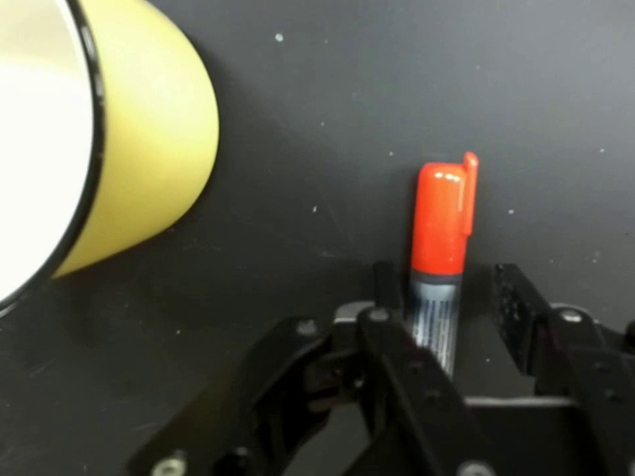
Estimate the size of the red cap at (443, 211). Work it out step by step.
True span ~ 3.7 cm
Edges: (438, 274), (448, 163)
Apparent span = sqrt((448 - 438)**2 + (274 - 163)**2) = 111 px
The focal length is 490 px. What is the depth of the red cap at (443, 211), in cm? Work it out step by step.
Depth = focal length * true span / apparent span = 490 * 3.7 / 111 = 16.3 cm
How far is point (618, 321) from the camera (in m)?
0.181
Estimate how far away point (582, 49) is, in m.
0.164
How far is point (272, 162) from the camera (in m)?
0.175
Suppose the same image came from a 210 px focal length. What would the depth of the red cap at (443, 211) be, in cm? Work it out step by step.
Depth = focal length * true span / apparent span = 210 * 3.7 / 111 = 7.0 cm
